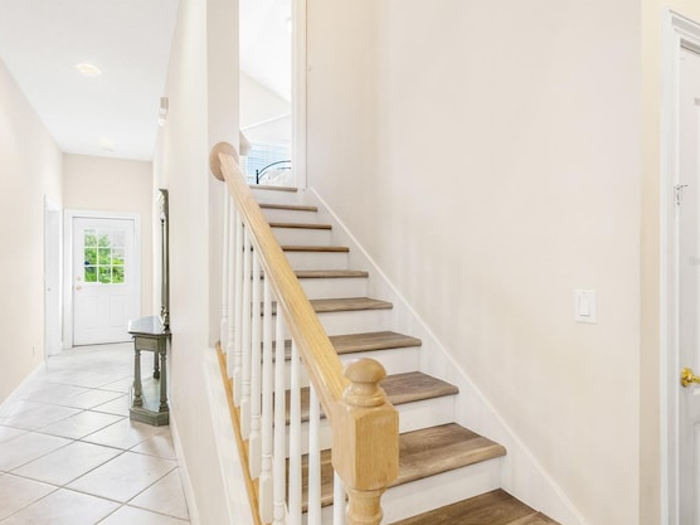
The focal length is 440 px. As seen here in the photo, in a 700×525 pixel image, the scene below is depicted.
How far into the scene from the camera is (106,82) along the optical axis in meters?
4.01

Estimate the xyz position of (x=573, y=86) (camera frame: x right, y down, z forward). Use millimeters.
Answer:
(791, -626, 1582)

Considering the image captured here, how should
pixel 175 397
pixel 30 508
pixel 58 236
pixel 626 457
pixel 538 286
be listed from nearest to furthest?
pixel 626 457 < pixel 538 286 < pixel 30 508 < pixel 175 397 < pixel 58 236

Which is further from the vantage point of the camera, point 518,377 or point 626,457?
point 518,377

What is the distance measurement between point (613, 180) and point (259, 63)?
5852 mm

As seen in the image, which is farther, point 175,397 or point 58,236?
point 58,236

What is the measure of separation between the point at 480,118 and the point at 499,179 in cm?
30

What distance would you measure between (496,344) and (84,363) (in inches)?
210

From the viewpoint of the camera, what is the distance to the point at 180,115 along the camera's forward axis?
9.11 ft

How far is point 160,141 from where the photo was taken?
4960 mm

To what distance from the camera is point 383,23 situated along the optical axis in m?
2.66

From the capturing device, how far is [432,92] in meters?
2.25

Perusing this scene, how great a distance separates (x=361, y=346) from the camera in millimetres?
2055

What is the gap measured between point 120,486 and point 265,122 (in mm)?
5366

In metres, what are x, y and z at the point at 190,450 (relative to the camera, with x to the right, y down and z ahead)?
(-0.83, 0.98, 2.25)

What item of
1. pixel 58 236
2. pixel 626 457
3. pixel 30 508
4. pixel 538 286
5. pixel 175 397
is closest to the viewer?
pixel 626 457

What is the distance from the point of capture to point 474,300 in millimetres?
1983

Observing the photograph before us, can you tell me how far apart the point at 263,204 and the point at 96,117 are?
323cm

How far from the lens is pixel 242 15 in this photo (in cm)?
517

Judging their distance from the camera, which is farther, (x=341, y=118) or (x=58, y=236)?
(x=58, y=236)

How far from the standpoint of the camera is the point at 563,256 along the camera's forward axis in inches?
63.9

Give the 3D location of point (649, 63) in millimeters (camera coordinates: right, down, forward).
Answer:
(939, -627, 1413)

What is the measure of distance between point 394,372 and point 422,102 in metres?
1.41
